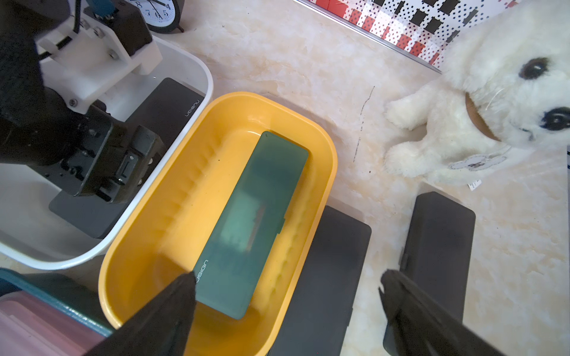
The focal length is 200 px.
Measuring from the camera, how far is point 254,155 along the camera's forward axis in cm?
25.7

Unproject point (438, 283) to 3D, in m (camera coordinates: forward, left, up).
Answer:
(0.241, -0.184, -0.123)

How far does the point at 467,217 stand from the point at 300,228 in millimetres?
231

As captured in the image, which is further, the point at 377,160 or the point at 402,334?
the point at 377,160

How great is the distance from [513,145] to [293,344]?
0.276 metres

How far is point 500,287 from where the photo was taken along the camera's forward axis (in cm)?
27.5

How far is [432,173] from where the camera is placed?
0.291 metres

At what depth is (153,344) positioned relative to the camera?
71 mm

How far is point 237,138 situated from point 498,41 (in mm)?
280

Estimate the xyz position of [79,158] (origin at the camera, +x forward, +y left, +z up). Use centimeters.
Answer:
(16.0, 16.7, 1.3)

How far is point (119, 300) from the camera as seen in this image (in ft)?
0.569

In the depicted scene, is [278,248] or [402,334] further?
[278,248]

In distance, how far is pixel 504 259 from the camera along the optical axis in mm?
288

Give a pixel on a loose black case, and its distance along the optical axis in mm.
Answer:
(327, 277), 228 mm

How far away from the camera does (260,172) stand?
0.252 meters

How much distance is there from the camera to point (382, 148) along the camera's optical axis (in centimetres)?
32.0

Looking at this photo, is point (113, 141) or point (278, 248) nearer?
point (113, 141)

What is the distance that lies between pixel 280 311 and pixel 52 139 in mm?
217
